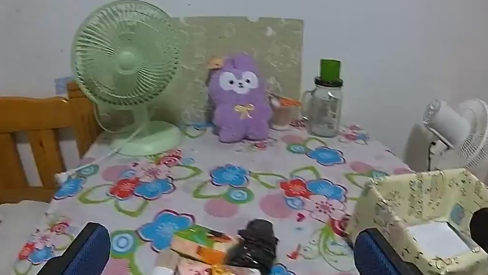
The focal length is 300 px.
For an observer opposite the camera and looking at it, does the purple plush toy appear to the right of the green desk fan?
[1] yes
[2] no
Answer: [2] no
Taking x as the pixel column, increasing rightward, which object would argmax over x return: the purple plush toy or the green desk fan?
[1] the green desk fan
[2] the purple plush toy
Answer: [2] the purple plush toy
